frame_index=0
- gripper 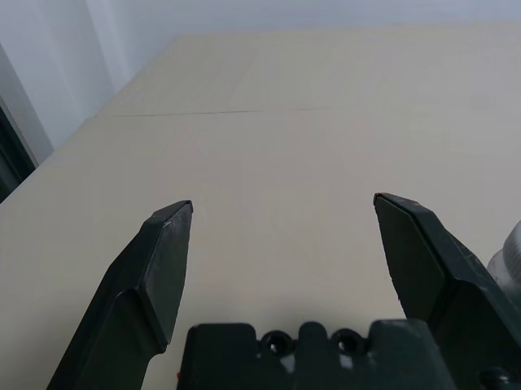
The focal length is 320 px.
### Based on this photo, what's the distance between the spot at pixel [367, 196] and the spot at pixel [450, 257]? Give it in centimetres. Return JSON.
{"value_cm": 25.0}

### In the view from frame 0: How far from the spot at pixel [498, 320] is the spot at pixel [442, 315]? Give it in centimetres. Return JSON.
{"value_cm": 1.6}

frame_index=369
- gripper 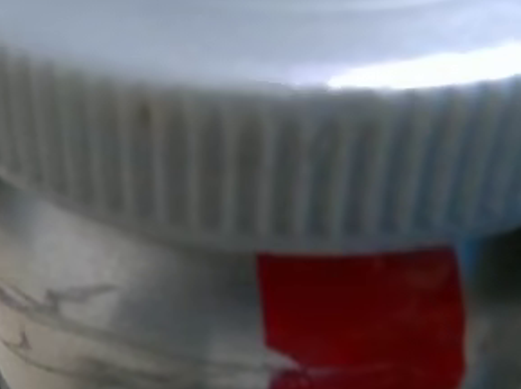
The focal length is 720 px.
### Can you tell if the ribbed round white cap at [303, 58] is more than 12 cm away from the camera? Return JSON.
{"value": false}

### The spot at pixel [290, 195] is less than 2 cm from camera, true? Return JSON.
{"value": false}

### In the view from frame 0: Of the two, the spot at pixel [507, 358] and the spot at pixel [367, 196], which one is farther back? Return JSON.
{"value": "spot at pixel [367, 196]"}

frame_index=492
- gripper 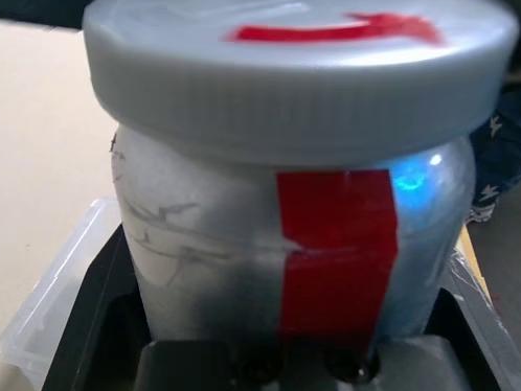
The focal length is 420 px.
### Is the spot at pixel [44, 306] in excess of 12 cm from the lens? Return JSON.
{"value": true}

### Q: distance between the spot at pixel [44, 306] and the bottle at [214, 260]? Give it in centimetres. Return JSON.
{"value_cm": 20.5}

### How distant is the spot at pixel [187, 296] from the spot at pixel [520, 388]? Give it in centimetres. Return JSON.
{"value_cm": 5.4}

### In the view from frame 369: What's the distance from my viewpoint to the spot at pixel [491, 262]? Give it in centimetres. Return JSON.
{"value_cm": 5.8}

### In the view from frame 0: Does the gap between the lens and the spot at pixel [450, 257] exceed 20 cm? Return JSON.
{"value": false}

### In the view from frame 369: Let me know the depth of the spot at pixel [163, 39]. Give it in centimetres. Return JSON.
{"value_cm": 5.0}

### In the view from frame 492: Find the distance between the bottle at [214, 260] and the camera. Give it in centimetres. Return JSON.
{"value_cm": 6.1}

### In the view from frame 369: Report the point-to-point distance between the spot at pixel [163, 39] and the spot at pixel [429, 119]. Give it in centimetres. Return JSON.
{"value_cm": 1.9}

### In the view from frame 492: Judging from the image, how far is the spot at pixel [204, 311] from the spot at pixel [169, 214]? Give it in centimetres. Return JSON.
{"value_cm": 1.8}

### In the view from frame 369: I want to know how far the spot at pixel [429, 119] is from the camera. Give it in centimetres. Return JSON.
{"value_cm": 4.8}

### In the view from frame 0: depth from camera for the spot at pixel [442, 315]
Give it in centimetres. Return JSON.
{"value_cm": 8.2}

